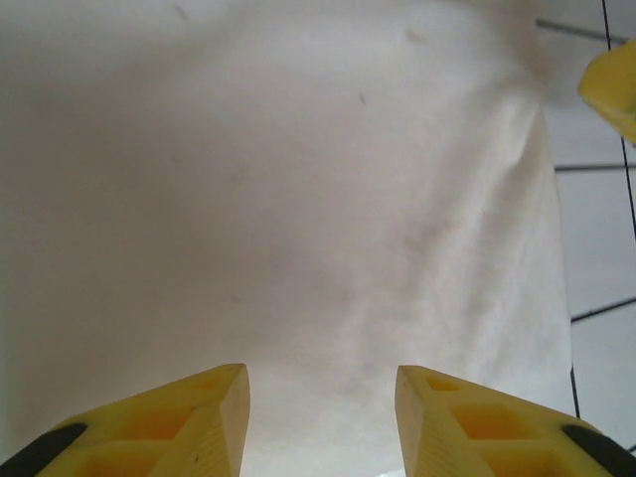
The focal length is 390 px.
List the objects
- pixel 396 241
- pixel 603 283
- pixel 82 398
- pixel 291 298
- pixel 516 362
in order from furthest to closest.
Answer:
pixel 603 283, pixel 516 362, pixel 396 241, pixel 291 298, pixel 82 398

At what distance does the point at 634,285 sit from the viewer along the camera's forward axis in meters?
0.29

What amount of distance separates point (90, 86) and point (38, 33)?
2.3cm

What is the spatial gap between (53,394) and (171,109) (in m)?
0.11

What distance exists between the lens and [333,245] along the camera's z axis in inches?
7.08

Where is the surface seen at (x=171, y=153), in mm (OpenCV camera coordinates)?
(-57, -34, 153)

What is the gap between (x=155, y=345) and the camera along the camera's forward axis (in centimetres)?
14.2

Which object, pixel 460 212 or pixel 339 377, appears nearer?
pixel 339 377

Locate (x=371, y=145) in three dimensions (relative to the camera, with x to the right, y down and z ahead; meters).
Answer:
(0.026, -0.046, 0.188)

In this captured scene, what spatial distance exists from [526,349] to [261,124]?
192 millimetres

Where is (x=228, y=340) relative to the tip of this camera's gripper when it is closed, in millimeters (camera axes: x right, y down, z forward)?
(-36, 5, 60)

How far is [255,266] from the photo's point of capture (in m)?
0.16

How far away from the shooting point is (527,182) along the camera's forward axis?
9.29 inches

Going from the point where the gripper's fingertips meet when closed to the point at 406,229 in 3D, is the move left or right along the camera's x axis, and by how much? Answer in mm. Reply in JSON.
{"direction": "right", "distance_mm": 45}

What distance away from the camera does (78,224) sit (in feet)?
0.45

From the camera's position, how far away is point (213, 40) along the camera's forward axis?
0.538 ft

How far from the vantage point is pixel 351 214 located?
0.18 m

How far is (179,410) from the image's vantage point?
71 millimetres

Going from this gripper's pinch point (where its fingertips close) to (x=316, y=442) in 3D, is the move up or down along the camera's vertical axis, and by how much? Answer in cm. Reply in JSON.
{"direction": "down", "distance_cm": 5.2}

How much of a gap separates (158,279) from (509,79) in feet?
0.75

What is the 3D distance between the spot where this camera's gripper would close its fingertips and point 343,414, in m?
0.09

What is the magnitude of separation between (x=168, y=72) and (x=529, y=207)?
20.8cm

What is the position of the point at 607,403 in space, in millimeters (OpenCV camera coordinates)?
(197, 110, 263)

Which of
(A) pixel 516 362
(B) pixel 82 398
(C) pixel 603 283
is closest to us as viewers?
(B) pixel 82 398

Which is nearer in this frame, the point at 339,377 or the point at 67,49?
the point at 67,49

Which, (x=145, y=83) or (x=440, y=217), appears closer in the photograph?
(x=145, y=83)

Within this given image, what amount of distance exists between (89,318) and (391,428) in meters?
0.14
